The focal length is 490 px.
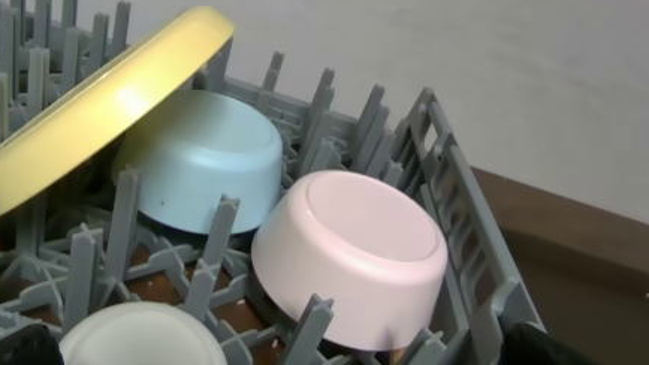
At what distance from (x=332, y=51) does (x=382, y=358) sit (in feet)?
1.242

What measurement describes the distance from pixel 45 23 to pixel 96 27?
4.8 centimetres

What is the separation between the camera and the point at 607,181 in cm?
66.2

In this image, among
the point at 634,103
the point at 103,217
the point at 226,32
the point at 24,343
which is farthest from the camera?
the point at 634,103

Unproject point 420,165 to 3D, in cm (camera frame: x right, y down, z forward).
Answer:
(8.6, -1.6, 45.5)

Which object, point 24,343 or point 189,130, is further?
point 189,130

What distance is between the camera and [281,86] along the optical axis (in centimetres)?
59.7

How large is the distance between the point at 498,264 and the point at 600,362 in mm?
187

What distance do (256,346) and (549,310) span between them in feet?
0.900

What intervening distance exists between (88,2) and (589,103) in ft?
1.993

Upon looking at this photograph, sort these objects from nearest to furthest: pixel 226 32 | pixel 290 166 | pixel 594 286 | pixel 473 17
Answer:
pixel 226 32 → pixel 290 166 → pixel 594 286 → pixel 473 17

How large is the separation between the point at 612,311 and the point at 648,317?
4.2cm

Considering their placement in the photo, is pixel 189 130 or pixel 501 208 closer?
pixel 189 130

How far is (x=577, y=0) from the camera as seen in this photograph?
0.555 m

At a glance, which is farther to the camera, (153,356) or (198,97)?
(198,97)

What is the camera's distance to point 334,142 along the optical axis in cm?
53.5

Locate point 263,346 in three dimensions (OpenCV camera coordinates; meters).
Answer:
(-0.037, 0.098, 0.288)

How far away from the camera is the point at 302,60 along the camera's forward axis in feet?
1.914

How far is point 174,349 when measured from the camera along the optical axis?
0.152 meters

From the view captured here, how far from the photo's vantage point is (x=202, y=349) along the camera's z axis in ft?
0.515

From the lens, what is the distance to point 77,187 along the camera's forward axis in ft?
1.058

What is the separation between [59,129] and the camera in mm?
195

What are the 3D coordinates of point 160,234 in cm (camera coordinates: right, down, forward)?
(-11.2, 3.5, 32.0)
